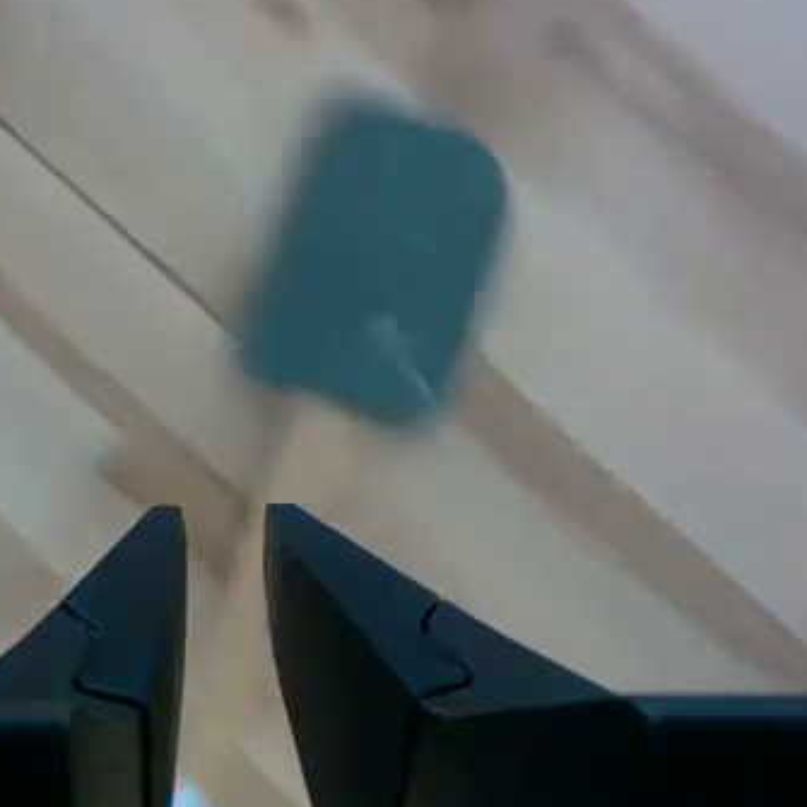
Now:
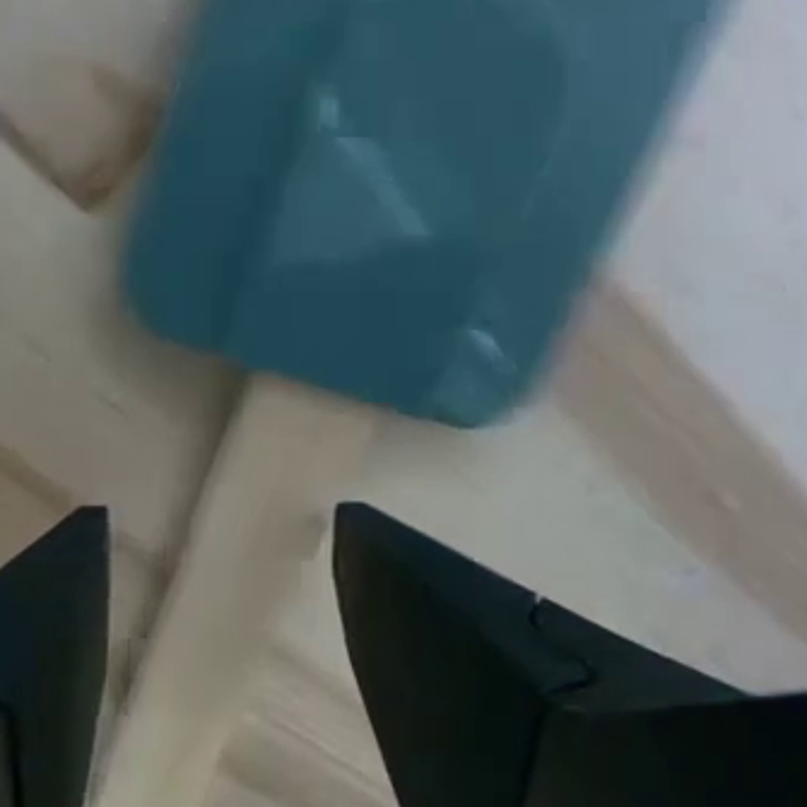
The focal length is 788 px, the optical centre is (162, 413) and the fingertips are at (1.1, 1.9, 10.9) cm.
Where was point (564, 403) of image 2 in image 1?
[474, 431]
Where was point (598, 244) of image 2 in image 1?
[470, 323]
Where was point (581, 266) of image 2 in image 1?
[459, 330]
